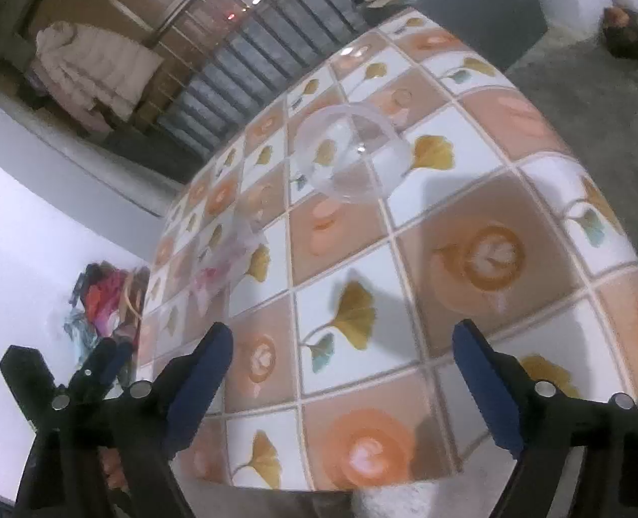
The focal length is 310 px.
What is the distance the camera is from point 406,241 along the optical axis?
198 millimetres

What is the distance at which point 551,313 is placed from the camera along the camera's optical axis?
0.390 feet

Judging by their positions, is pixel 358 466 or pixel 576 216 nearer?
pixel 576 216

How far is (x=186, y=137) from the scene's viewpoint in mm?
2289

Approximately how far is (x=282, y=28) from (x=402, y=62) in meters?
1.987

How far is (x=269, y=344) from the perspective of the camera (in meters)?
0.246

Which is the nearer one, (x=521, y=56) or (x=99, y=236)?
(x=521, y=56)

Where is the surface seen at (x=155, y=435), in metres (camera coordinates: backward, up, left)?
(-0.059, -0.043, 0.040)

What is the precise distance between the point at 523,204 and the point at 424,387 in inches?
4.66

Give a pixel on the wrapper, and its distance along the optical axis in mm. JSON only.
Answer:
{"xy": [221, 262], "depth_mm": 363}

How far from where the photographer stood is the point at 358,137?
0.920ft

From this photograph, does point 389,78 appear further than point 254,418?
Yes

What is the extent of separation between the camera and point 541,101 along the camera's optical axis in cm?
63.9

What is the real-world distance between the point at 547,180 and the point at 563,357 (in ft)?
0.341

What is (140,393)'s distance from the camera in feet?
0.236

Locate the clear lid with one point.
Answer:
(349, 156)

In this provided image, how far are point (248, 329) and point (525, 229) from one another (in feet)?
0.766

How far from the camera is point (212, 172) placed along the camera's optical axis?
55.4 cm

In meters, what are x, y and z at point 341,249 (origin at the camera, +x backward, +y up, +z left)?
(-0.236, 0.007, -0.017)
